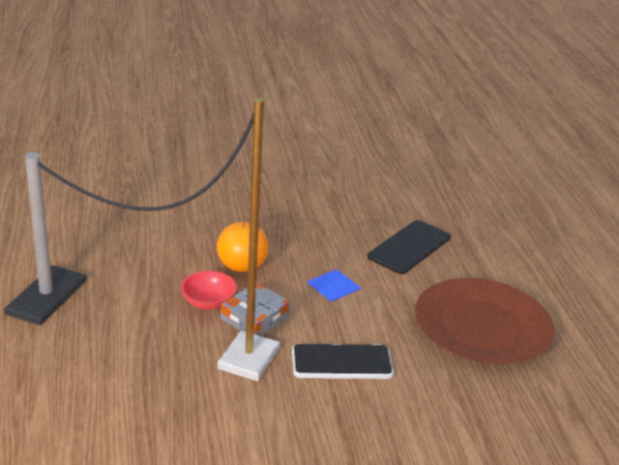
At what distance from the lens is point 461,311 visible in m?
1.497

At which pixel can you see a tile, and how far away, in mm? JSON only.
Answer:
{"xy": [334, 285], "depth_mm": 1536}

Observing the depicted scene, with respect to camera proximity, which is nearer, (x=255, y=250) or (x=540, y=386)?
(x=255, y=250)

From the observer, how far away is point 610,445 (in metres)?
1.275

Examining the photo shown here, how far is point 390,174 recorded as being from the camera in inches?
73.42

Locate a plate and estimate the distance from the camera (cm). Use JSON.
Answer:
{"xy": [485, 321], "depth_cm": 148.0}

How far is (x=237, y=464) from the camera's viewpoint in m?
1.201

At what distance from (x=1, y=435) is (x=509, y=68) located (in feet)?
5.251

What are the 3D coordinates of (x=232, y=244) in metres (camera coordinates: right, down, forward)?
(-0.122, 0.019, 1.509)

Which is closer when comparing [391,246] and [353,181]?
[391,246]

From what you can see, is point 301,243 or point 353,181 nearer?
point 301,243

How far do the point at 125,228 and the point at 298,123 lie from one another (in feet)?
1.762

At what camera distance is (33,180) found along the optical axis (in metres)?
1.339

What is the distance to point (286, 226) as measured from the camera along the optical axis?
1682 mm

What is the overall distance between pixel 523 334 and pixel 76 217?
0.786 m

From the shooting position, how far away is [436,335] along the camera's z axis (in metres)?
1.427

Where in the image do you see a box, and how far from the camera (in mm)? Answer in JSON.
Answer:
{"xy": [266, 310], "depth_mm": 1424}

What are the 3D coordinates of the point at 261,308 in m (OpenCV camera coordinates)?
(-0.072, 0.114, 1.428)

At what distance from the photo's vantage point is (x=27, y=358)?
134.1cm

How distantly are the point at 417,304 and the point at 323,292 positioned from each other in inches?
5.94

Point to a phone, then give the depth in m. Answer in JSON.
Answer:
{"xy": [341, 361], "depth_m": 1.369}
